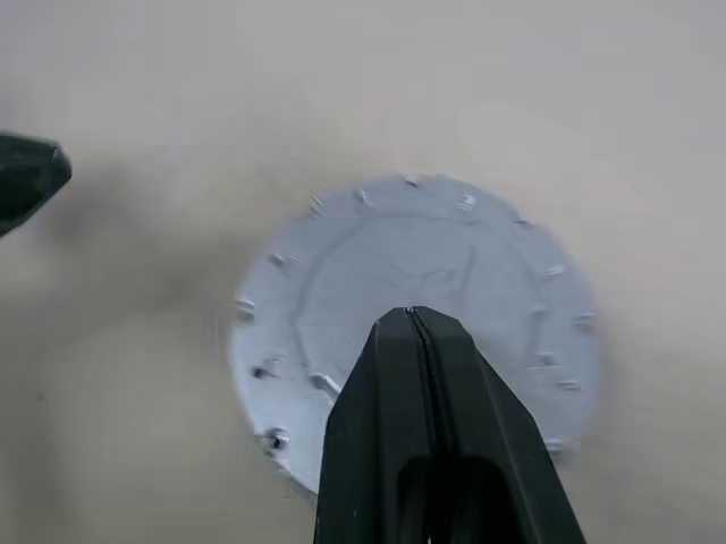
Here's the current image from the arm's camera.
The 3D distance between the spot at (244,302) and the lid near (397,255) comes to 40 millimetres.
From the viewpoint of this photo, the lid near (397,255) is 116 millimetres away.
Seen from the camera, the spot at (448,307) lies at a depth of 108 millimetres.
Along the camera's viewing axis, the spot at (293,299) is 109 millimetres out.
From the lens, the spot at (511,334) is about 106 millimetres away.
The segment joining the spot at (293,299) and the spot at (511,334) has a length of 53 millimetres.
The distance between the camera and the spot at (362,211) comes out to 122 millimetres.
